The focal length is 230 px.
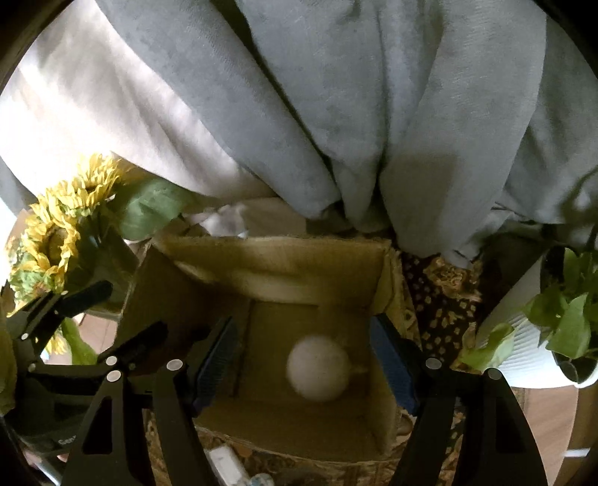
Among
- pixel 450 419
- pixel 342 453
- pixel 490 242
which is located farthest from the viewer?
pixel 490 242

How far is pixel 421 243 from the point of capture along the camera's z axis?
221 millimetres

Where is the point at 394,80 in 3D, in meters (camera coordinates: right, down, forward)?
(0.060, -0.117, 0.110)

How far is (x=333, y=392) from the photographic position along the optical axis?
209 millimetres

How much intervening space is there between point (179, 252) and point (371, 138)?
0.681ft

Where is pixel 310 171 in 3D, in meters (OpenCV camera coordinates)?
(0.007, -0.074, 0.189)

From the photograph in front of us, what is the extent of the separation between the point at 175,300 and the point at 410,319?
288 mm

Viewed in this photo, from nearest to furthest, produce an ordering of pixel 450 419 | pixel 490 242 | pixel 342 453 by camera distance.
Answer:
pixel 450 419
pixel 342 453
pixel 490 242

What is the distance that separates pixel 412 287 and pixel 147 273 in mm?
316

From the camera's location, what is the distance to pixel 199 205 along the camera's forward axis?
257mm

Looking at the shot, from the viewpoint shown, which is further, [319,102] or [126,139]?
[126,139]

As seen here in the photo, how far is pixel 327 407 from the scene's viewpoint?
0.217 metres

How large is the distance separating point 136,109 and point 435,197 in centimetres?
30.4

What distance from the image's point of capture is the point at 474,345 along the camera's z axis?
22.3cm

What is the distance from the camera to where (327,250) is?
0.561 ft

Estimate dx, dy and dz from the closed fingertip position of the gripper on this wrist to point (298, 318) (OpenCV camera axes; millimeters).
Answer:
(-6, 39, 149)

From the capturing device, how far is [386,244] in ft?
0.512

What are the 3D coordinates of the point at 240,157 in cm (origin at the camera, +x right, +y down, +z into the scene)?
(-5.7, -9.1, 19.1)

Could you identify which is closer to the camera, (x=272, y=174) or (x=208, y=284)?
(x=272, y=174)

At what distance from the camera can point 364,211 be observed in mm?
243

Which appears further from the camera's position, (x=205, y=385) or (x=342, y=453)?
(x=342, y=453)

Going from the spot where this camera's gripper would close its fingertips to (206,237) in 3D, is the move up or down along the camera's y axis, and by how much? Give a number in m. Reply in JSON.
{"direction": "up", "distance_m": 0.054}

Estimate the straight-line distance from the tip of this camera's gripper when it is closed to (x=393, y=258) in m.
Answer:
0.075

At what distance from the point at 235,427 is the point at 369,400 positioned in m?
0.136

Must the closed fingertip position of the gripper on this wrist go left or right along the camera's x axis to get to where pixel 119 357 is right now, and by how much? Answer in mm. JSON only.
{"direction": "left", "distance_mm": 100}

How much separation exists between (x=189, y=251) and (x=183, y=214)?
6.1 centimetres

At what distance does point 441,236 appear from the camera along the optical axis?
0.624ft
